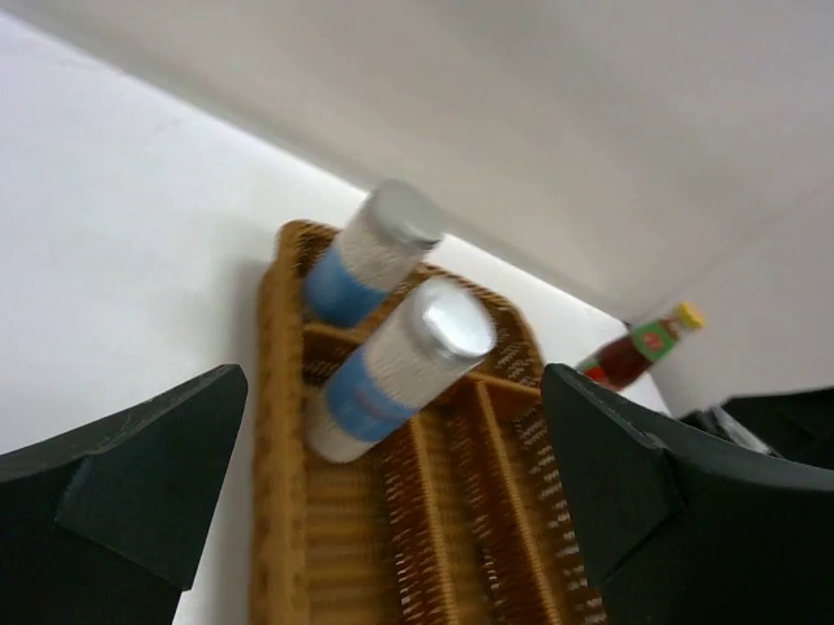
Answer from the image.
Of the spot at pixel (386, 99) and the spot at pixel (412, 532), the spot at pixel (386, 99) is higher.
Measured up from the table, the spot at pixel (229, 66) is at 5 centimeters.
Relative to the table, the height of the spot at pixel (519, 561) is 4 centimeters.
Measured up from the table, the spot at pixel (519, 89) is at 20 centimeters.
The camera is 31 centimeters above the table.
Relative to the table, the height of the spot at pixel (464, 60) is 19 centimeters.
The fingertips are 21 centimeters off the table.
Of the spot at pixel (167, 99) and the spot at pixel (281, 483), the spot at pixel (167, 99) is lower.
